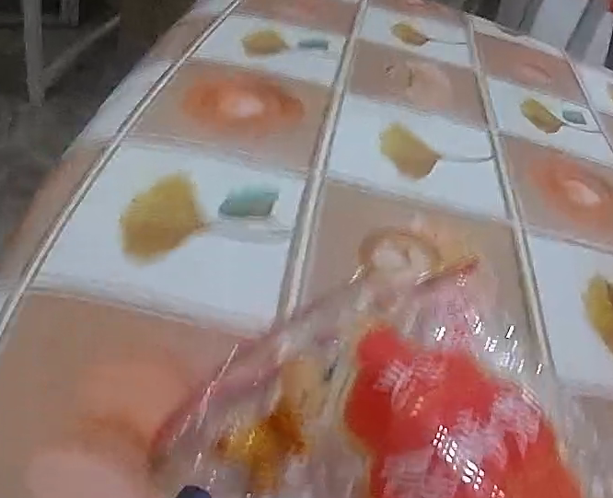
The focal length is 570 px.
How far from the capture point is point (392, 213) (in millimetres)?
254

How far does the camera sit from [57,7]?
1.507 meters

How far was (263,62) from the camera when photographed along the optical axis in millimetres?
351

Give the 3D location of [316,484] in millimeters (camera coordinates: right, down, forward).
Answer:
(1, 67, 153)

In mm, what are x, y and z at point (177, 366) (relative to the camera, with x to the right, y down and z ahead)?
(-43, 36, 178)

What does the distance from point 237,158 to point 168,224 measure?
0.056 m

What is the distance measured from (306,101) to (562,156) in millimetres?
163

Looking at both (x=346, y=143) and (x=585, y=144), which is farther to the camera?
(x=585, y=144)

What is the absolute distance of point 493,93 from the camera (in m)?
0.384

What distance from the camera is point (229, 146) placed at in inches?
10.71

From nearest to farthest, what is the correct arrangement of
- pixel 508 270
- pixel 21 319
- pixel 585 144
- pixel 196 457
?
pixel 196 457
pixel 21 319
pixel 508 270
pixel 585 144

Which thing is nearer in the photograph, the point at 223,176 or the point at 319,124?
the point at 223,176

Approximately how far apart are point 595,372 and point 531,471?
0.097 m

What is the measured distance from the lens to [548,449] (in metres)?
0.129

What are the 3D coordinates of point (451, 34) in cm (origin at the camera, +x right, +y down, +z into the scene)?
(11.8, -19.4, 46.5)

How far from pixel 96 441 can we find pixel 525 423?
0.405 feet

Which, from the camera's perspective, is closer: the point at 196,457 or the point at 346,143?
the point at 196,457

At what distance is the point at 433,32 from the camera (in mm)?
459

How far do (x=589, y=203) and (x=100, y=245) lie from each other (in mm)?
256

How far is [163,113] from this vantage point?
28.8 cm

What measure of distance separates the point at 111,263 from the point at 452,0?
4.707ft

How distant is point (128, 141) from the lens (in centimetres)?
26.6

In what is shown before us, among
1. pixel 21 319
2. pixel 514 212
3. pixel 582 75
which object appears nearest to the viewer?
pixel 21 319
